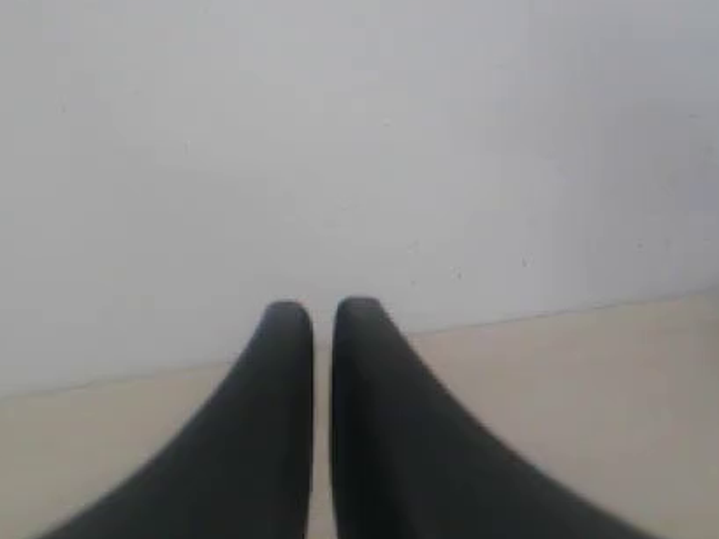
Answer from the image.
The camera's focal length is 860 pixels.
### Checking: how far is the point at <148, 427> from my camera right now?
64.5 centimeters.

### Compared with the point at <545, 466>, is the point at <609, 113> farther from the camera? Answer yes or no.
Yes.

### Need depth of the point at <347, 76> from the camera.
64.6 centimeters.

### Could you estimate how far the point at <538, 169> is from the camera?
68.0 centimeters.

